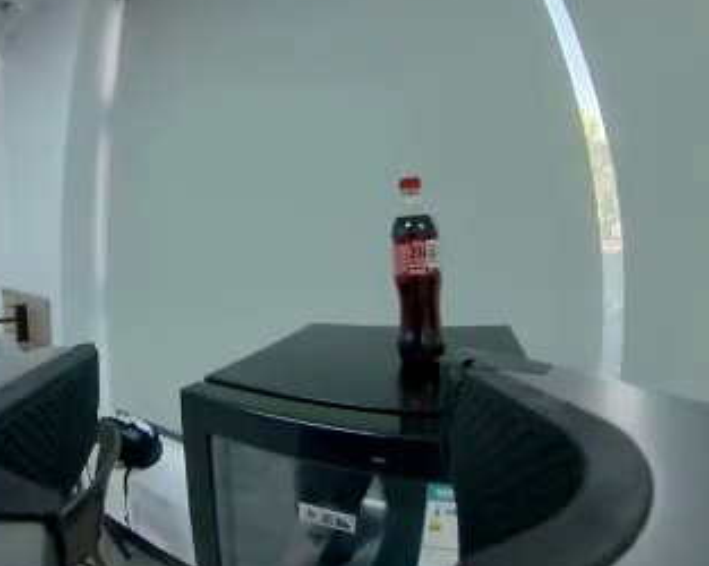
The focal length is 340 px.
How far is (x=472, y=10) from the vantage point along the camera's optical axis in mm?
741

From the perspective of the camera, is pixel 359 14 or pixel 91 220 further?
pixel 91 220

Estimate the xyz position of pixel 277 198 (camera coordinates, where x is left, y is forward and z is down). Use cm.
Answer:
(22.1, 96.7, -24.5)

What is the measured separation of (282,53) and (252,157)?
0.357m

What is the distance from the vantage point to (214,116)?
0.988 meters

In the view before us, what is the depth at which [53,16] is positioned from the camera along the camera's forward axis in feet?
3.161

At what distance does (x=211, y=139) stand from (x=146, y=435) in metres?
1.136

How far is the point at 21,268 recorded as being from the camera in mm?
1154

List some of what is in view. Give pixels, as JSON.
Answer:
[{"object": "fridge", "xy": [315, 564]}]

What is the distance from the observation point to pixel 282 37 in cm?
88.4

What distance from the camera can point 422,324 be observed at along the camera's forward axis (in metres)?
0.451

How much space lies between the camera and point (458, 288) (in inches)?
34.43

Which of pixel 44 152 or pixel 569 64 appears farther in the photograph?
pixel 44 152

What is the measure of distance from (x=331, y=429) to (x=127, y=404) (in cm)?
139.5

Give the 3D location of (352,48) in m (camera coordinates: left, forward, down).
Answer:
(-0.025, 0.840, -0.659)

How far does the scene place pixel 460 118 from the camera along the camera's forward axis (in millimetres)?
805

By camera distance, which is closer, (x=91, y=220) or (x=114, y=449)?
(x=114, y=449)

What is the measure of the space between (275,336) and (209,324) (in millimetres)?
252
